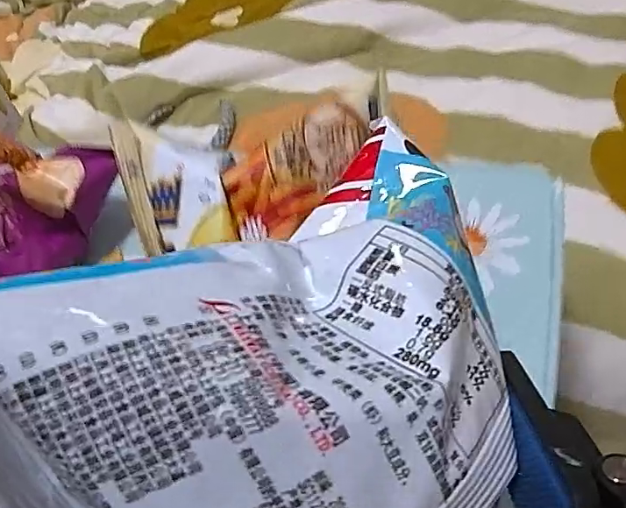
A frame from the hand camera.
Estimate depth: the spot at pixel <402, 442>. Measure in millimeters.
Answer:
76
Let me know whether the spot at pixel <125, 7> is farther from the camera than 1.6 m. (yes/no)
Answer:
no
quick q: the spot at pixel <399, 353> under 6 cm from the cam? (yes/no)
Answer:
no
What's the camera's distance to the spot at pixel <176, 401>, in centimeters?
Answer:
7
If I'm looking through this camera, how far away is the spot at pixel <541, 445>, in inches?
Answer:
3
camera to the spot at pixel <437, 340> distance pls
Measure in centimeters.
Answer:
9
